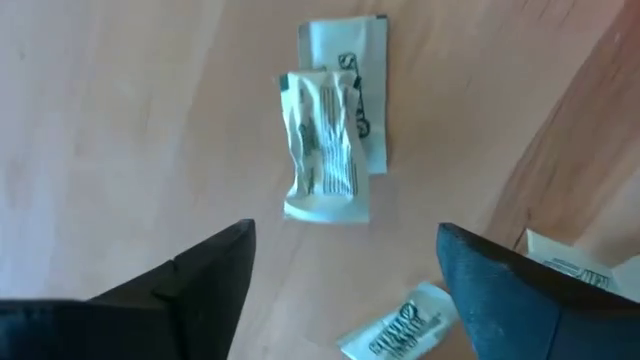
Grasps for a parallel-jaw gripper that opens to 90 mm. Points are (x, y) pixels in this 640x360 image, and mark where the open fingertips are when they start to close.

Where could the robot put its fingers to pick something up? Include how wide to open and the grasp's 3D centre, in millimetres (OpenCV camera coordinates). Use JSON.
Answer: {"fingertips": [[261, 148], [392, 150]], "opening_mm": 56, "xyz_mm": [2, -14, 137]}

